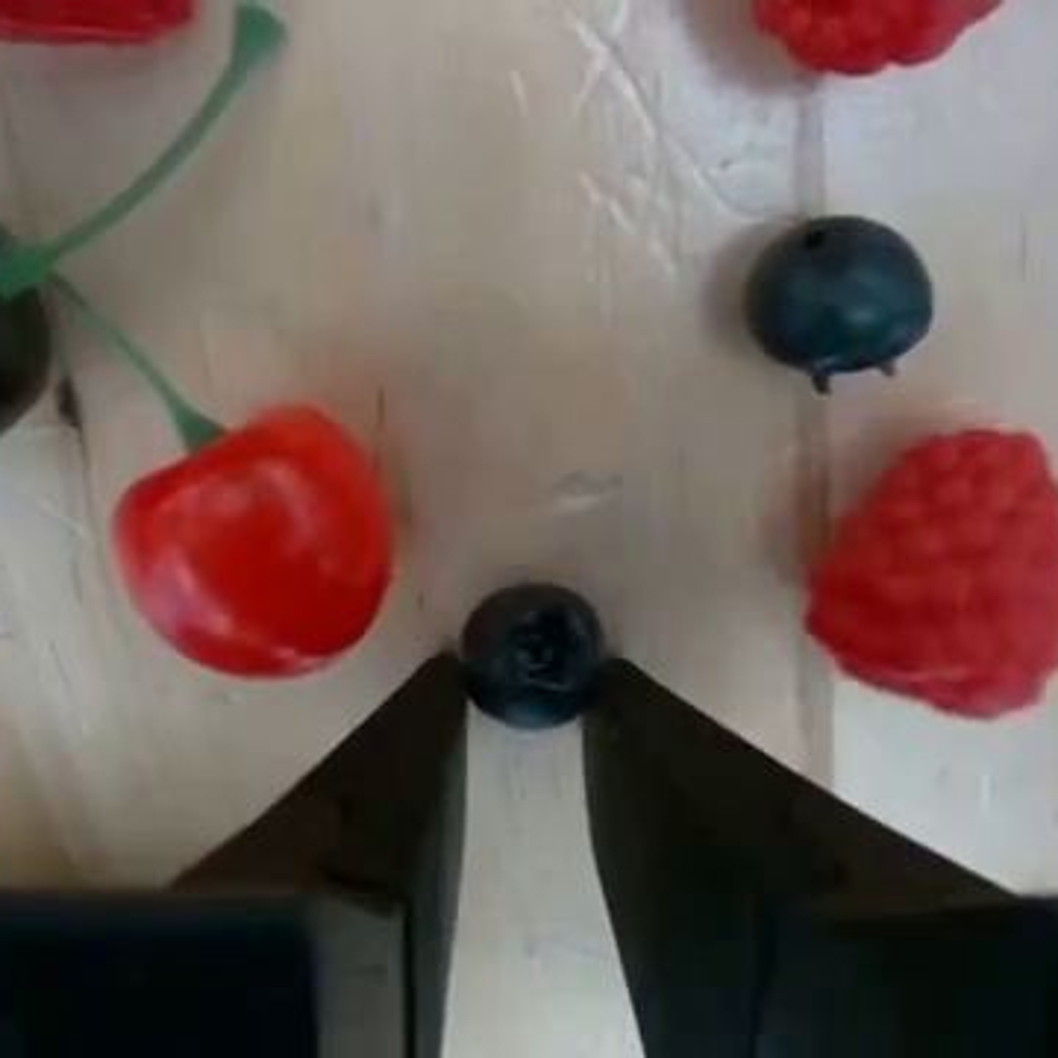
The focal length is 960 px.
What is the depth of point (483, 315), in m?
0.088
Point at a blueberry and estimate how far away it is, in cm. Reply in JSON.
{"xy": [844, 301], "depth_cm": 8.1}
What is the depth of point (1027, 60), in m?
0.078
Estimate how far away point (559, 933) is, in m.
0.116
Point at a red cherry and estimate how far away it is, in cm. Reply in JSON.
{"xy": [254, 542], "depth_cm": 7.7}
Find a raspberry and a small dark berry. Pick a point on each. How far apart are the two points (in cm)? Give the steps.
Raspberry: pixel (953, 574), depth ≈ 8.5 cm
Small dark berry: pixel (536, 648), depth ≈ 9.6 cm
Offset across the image ≈ 3.7 cm
Depth offset = 9.6 − 8.5 = 1.1 cm
Total distance = √(offset across the image² + depth offset²) = √(3.7² + 1.1²) = 3.9 cm
